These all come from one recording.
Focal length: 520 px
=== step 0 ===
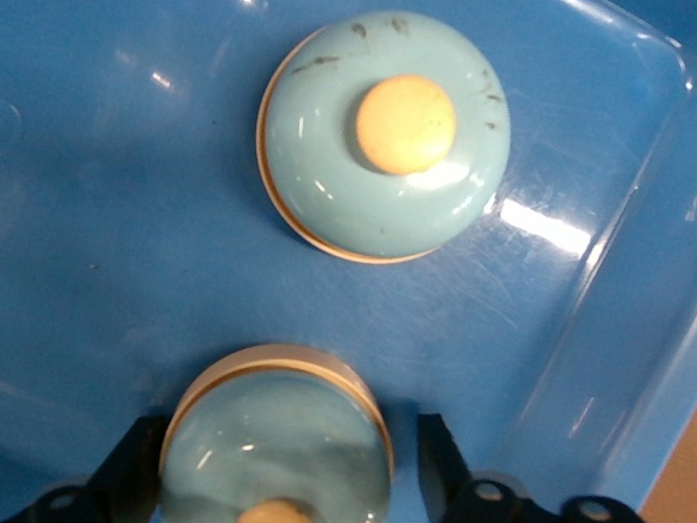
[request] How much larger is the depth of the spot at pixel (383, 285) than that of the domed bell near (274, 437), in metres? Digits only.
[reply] 0.033
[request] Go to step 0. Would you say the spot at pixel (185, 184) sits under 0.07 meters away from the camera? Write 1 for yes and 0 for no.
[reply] 0
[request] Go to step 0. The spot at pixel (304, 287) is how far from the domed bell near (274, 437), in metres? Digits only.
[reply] 0.045
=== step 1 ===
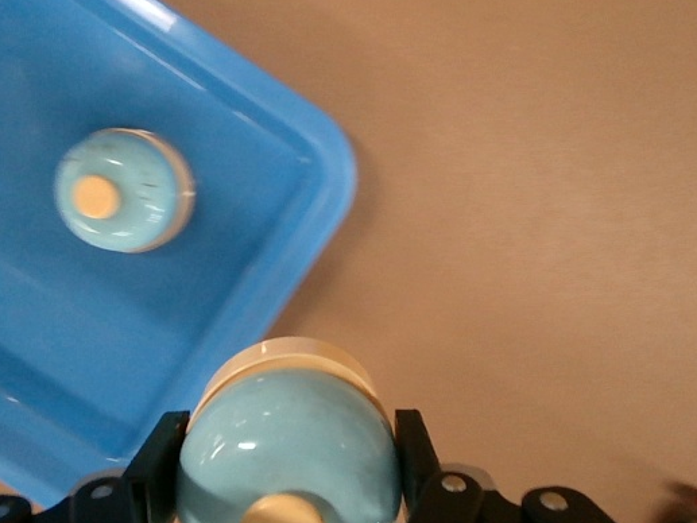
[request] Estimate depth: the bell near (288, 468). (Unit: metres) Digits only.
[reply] 0.119
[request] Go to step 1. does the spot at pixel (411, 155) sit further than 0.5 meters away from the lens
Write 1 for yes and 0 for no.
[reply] 0
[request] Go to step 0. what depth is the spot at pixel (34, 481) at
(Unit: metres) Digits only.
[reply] 0.148
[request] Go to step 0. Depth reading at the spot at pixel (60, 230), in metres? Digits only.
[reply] 0.140
